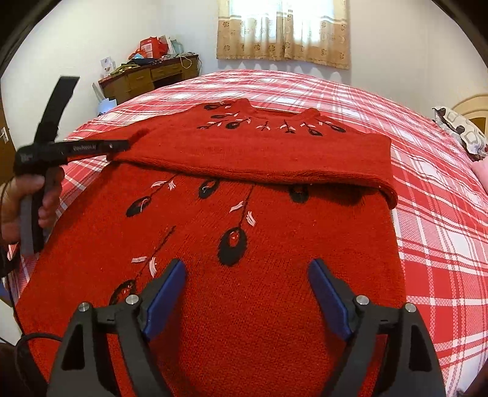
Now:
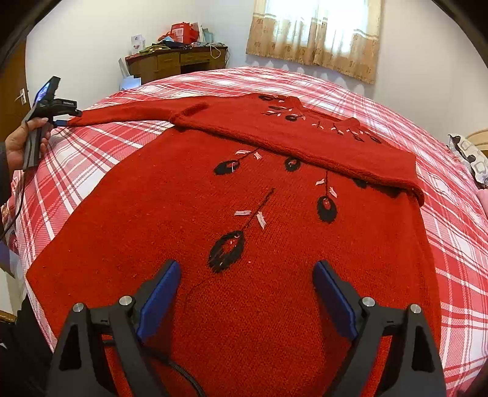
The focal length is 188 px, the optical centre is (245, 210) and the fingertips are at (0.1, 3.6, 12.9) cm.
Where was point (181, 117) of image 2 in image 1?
[118, 151]
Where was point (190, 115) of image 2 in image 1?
[127, 146]
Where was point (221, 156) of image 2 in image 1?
[137, 193]
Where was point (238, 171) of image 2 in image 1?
[145, 210]
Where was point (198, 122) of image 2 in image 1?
[129, 154]
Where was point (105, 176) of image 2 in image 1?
[58, 222]
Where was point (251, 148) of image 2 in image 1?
[169, 176]
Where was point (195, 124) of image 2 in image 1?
[125, 158]
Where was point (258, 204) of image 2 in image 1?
[154, 248]
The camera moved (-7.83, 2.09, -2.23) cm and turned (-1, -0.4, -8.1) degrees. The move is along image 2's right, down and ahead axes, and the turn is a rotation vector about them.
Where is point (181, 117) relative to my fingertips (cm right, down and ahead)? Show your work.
Same point in image 1: (118, 151)
Lens distortion: too large to triangulate
Depth ≈ 23.8 cm
Right of the camera ≈ -9.2 cm
Down from the camera ≈ -13.5 cm
Offset = (right, down, depth) − fingertips = (-9.2, -13.5, 23.8) − (0.1, 3.6, 12.9) = (-9.3, -17.1, 10.9) cm
Between the fingers? no
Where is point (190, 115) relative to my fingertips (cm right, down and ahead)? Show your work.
Same point in image 1: (127, 146)
Lens distortion: too large to triangulate
Depth ≈ 25.5 cm
Right of the camera ≈ -8.5 cm
Down from the camera ≈ -14.7 cm
Offset = (right, down, depth) − fingertips = (-8.5, -14.7, 25.5) − (0.1, 3.6, 12.9) = (-8.6, -18.3, 12.6) cm
Between the fingers? no
